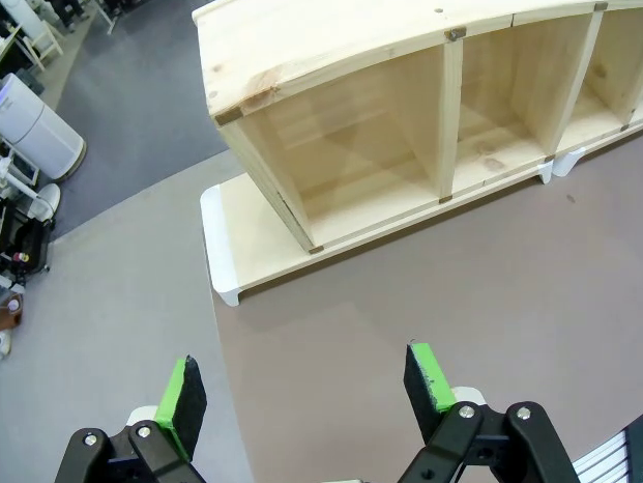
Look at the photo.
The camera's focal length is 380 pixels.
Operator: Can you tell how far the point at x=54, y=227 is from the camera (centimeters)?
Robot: About 211.6 cm.
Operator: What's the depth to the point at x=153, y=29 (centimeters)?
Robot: About 290.5 cm.
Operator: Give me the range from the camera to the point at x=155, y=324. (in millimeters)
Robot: About 1600 mm.
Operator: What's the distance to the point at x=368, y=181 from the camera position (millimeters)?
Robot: About 527 mm.
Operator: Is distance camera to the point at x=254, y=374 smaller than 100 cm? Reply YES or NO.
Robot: YES.
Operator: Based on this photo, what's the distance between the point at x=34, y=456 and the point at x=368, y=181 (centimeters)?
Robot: About 234.6 cm.
